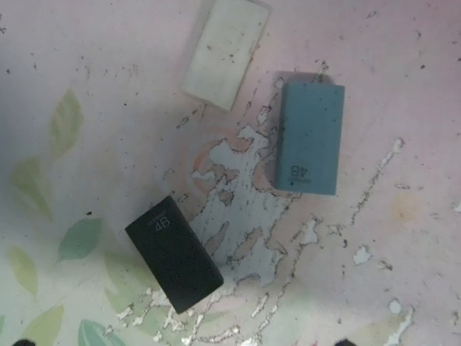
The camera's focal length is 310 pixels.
Operator: I'd like the real length of the dark eraser located at <175, 255>, please.
A. 6.0 cm B. 4.3 cm
Robot: B
Operator: Estimate depth: the dark eraser located at <175, 255>.
A. 60.4 cm B. 126.8 cm C. 13.7 cm D. 28.7 cm
Robot: C
Operator: Looking at the picture, what's the actual width of the dark eraser located at <175, 255>?
A. 4.3 cm B. 2.5 cm C. 7.5 cm
Robot: B
Operator: What would you say the width of the blue eraser located at <310, 131> is?
Robot: 2.5 cm
